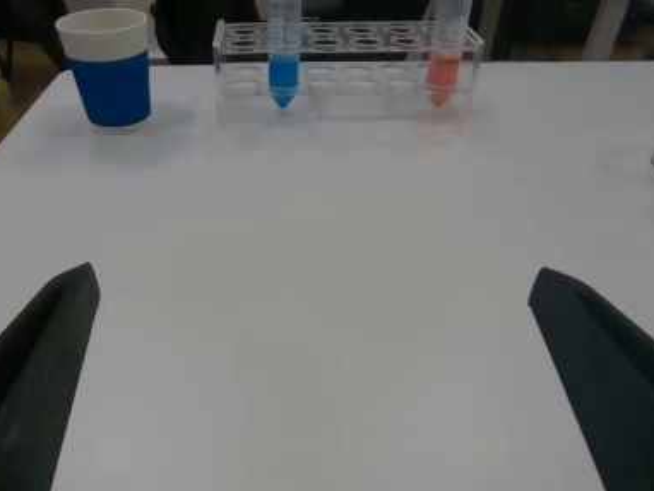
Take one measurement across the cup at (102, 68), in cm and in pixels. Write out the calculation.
Physical size ≈ 6.3 cm
Edge pixels: (72, 69), (147, 67)
Size in the image = sqrt((147 - 72)^2 + (69 - 67)^2) = 75 px
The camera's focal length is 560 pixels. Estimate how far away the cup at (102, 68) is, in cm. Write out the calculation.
Distance from the camera = focal length * physical size / size in the image = 560 * 6.3 / 75 = 47.0 cm
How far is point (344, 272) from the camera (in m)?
0.35
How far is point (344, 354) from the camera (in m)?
0.30
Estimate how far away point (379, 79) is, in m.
0.59
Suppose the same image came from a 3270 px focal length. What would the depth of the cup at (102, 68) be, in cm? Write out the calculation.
Distance from the camera = focal length * physical size / size in the image = 3270 * 6.3 / 75 = 274.7 cm
